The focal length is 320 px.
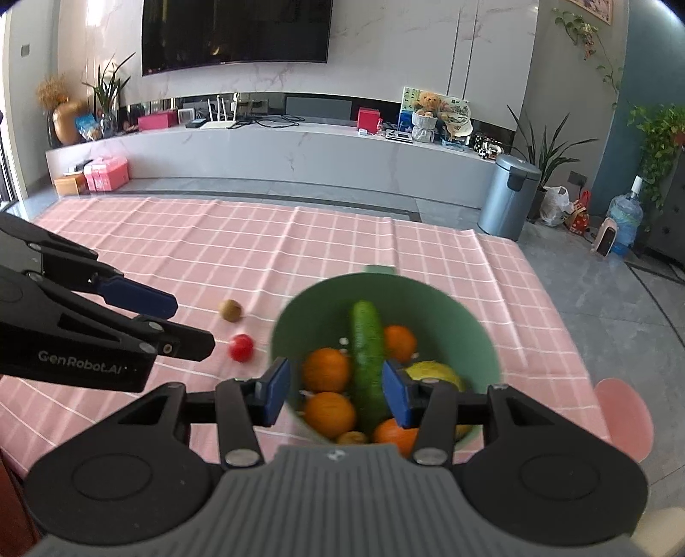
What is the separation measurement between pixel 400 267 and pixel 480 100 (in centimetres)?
164.2

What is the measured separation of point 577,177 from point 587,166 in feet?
0.395

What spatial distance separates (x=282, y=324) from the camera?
264 mm

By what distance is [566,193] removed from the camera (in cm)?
153.3

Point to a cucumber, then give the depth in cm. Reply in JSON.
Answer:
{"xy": [367, 360], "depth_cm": 26.9}

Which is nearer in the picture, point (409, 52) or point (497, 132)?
point (409, 52)

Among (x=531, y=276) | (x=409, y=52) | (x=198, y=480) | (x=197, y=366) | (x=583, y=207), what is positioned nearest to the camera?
(x=198, y=480)

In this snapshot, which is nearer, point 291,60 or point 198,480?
point 198,480

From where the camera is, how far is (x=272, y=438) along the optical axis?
25.3cm

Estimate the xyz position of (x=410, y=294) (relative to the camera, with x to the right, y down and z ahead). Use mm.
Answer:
(72, 5, 316)

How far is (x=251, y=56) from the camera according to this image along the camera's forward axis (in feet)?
4.496

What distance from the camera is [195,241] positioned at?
1.577 feet

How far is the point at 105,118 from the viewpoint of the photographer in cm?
150.5

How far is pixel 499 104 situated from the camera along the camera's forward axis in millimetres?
1476

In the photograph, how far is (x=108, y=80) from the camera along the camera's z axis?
4.627 ft

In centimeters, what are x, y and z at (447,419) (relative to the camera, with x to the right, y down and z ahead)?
(2.7, 3.2, 7.1)

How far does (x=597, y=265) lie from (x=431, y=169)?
111.1 centimetres

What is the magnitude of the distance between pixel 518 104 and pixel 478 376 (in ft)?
6.309
